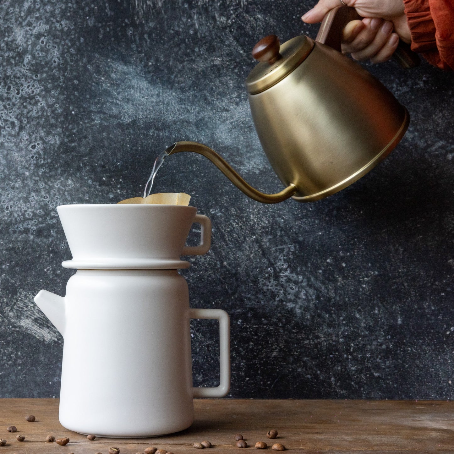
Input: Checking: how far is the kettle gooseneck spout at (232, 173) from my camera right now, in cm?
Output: 71.6 centimetres
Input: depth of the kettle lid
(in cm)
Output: 68.2 centimetres
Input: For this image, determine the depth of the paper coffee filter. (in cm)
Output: 72.1 centimetres
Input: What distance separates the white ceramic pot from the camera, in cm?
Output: 63.5 centimetres
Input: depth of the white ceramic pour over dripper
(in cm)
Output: 63.9 centimetres
